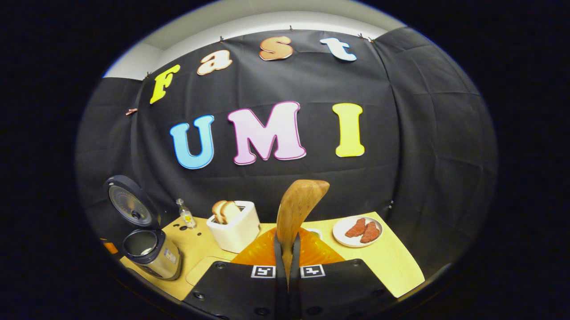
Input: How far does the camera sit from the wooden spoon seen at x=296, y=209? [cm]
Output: 9.8cm
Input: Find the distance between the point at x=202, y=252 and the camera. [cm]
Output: 39.9cm
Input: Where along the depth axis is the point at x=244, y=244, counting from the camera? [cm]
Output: 42.5cm
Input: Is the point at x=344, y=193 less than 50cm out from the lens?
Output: no
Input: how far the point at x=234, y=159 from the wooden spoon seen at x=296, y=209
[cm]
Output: 65.3cm
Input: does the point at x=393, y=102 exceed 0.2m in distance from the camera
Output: yes
